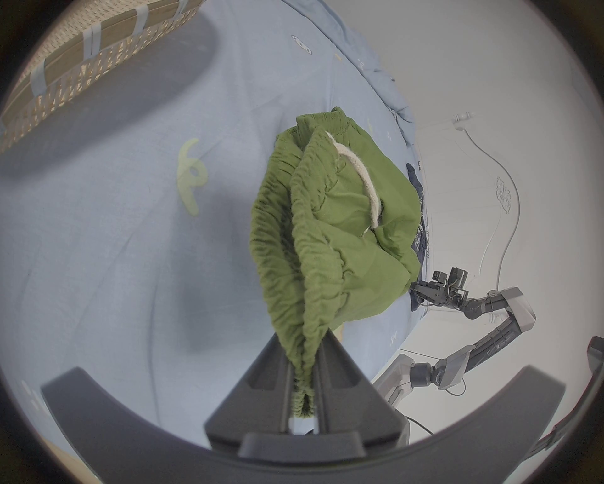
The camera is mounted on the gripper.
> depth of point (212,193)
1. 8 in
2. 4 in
2. 4 in
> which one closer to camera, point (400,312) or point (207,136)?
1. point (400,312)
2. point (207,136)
2. point (207,136)
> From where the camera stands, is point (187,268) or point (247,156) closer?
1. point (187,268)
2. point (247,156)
1. point (187,268)
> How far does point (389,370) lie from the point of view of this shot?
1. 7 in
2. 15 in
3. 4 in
2. 15 in
